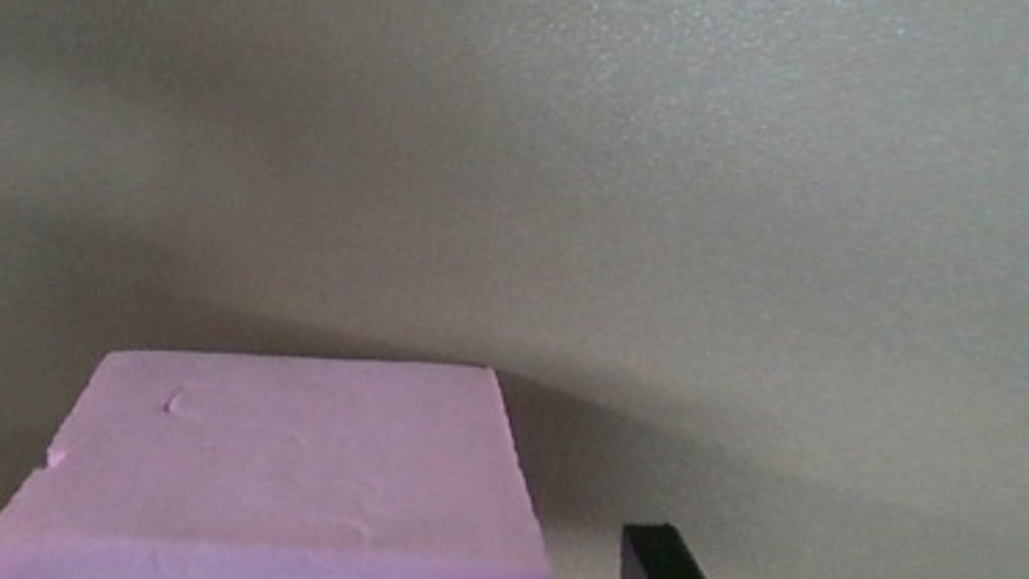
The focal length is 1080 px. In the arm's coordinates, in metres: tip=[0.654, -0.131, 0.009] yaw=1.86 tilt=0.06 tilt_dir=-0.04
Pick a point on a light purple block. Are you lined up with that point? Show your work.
Light purple block: pixel (268, 577)
Where the gripper would land: (310, 544)
Error right in the picture ≈ -0.001 m
Error up in the picture ≈ 0.020 m, ignoring height (the point only appears below the landing spot because of the viewpoint)
Picture right, in the arm's axes = (cos(yaw), sin(yaw)) = (cos(1.86), sin(1.86)) = (-0.285, 0.958)
Picture up, in the arm's axes = (-sin(yaw), cos(yaw)) = (-0.958, -0.285)
Move = error right × picture right + error up × picture up = -0.001 × (-0.285, 0.958) + 0.020 × (-0.958, -0.285) = (-0.019, -0.007) m
Target = tip + move = (0.654, -0.131) + (-0.019, -0.007) = (0.635, -0.138) m
Distance to move = √((-0.019)² + (-0.007)²) = 0.02025 m
Lined up (within 0.02 m)? 0.02025 ≥ 0.02, so no
